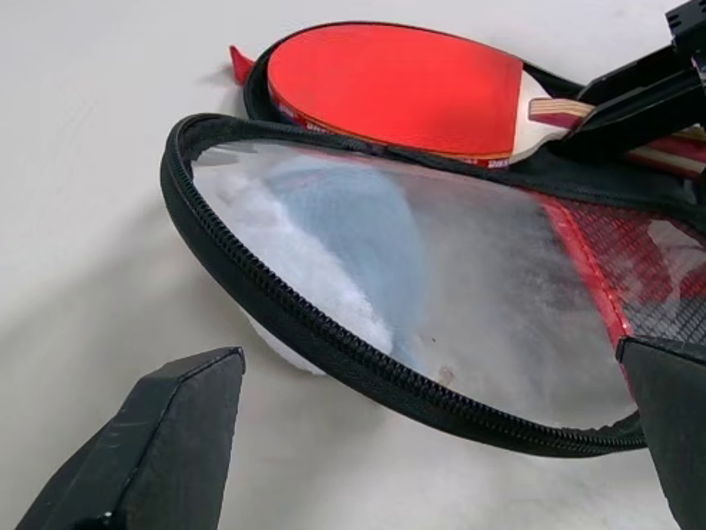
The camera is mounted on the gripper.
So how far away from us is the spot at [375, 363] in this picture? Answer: Roughly 10.7 centimeters.
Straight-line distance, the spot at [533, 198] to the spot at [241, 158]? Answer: Roughly 11.4 centimeters.
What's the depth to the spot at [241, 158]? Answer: Roughly 17.9 centimeters.
